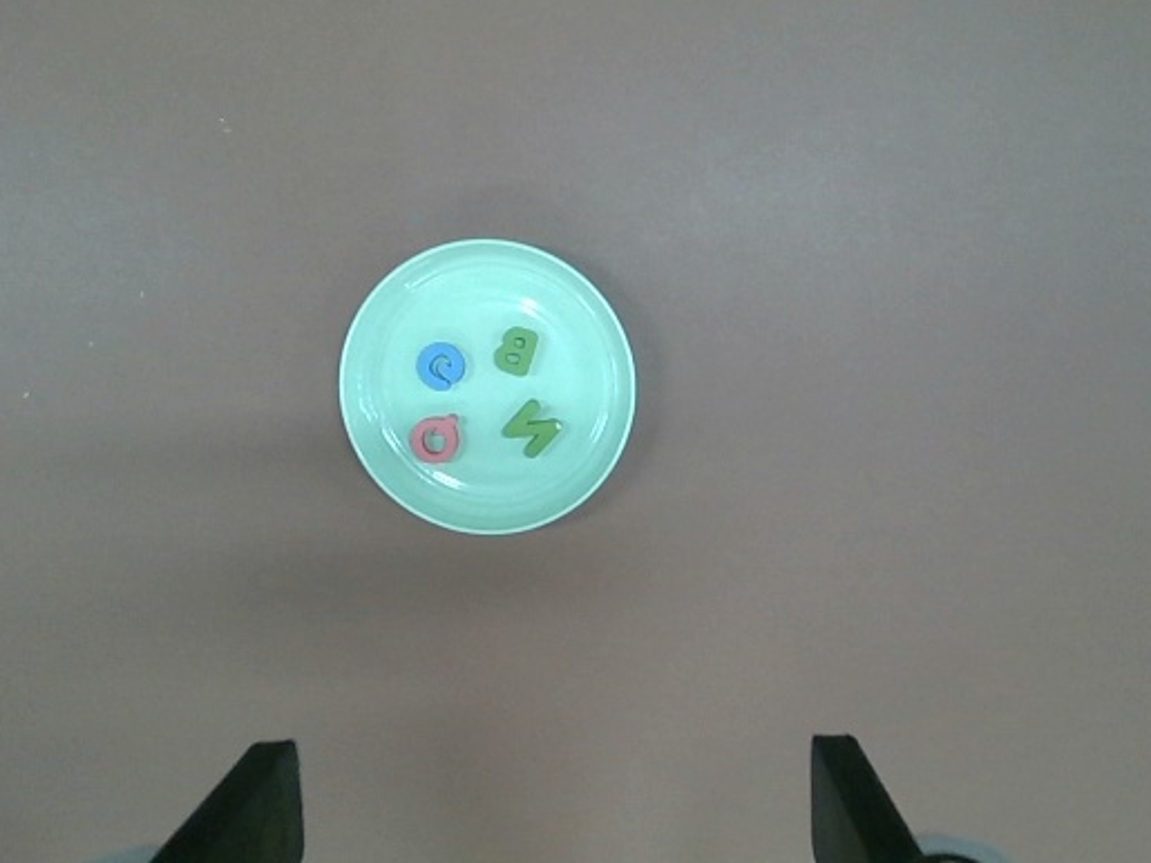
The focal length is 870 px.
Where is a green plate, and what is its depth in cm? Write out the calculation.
Position in the image: (486, 365)
Edge pixels: (340, 386), (633, 386)
Size in the image = 633 - 340 = 293 px
True size: about 19.6 cm
Distance from the camera = focal length * true size / size in the image = 870 * 19.6 / 293 = 58.2 cm
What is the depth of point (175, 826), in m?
0.658
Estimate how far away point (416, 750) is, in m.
0.645
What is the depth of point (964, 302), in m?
0.589
